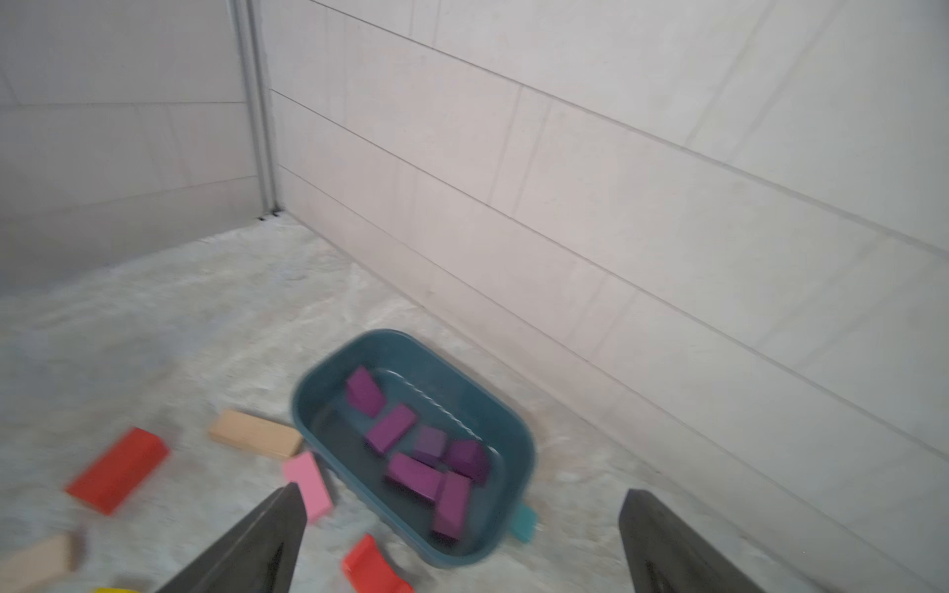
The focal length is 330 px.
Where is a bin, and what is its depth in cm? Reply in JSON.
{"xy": [302, 410], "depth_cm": 36.6}
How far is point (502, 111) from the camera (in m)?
0.386
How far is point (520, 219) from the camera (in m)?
0.428
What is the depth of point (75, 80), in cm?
43.6
